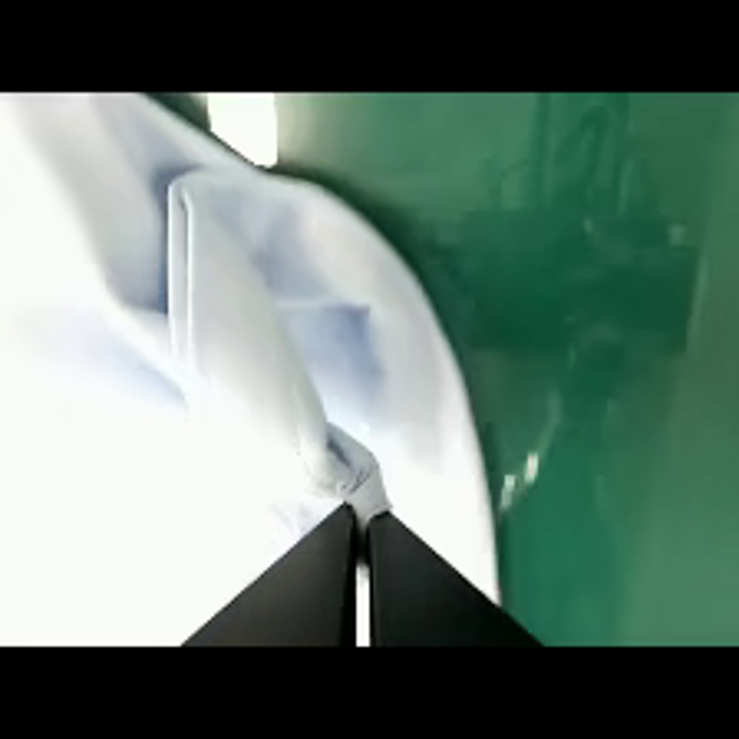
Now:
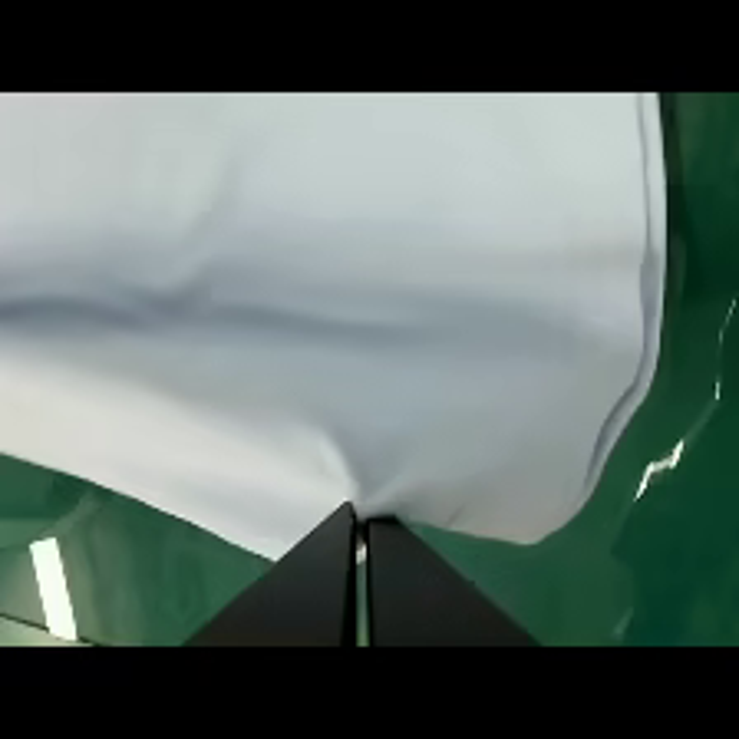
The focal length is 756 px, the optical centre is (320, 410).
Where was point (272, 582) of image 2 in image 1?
on the gripper
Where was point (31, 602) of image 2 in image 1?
out of view
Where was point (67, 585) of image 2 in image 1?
out of view
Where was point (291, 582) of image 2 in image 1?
on the gripper
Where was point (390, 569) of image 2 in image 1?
on the gripper
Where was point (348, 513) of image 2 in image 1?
on the gripper
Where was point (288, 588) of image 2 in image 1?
on the gripper
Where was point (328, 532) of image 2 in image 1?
on the gripper
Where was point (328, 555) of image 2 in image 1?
on the gripper
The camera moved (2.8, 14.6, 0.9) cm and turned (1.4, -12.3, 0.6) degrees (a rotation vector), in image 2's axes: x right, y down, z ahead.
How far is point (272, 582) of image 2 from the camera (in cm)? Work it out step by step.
In image 1: it moves with the camera, so can't triangulate
Estimated depth ~ 12.3 cm
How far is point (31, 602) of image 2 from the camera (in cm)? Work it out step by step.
In image 1: out of view, so can't triangulate
Estimated depth ~ 47.0 cm
